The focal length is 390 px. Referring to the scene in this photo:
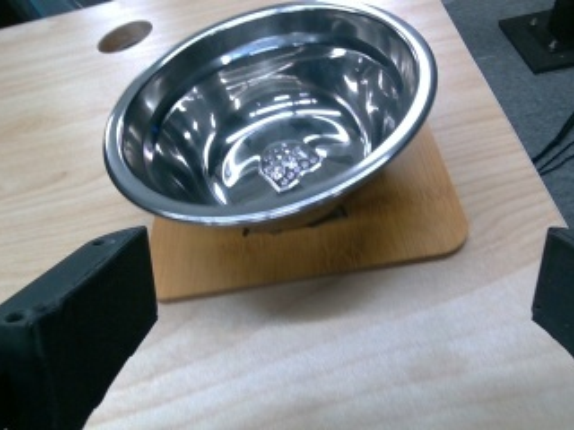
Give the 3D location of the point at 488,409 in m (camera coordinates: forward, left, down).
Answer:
(0.118, -0.063, 0.061)

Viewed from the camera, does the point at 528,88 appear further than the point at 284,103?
Yes

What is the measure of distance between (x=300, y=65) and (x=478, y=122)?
9.4cm

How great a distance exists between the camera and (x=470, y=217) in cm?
15.7

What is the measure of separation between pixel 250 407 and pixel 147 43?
29.2 cm

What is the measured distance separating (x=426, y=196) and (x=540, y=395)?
0.083m

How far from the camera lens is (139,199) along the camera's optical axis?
13.7 cm

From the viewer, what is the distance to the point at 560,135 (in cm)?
96.7

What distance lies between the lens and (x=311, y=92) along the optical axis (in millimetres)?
204

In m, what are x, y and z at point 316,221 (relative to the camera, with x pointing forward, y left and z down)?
(0.170, -0.013, 0.003)

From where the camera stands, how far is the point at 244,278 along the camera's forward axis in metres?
0.163

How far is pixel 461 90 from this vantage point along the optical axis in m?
0.202

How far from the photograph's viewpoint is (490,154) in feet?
0.567

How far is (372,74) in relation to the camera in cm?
18.2

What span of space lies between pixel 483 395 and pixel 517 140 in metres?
0.116

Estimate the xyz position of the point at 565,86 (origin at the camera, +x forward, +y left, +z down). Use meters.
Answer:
(1.056, -0.796, -0.366)

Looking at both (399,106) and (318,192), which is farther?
(399,106)

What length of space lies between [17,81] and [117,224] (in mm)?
222

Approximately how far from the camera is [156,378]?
0.151 meters

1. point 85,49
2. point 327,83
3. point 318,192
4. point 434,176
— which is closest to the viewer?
point 318,192

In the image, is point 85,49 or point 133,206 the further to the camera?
point 85,49

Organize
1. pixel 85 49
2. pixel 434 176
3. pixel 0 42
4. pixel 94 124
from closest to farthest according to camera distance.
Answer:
pixel 434 176 → pixel 94 124 → pixel 85 49 → pixel 0 42

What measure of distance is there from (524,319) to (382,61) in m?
0.122
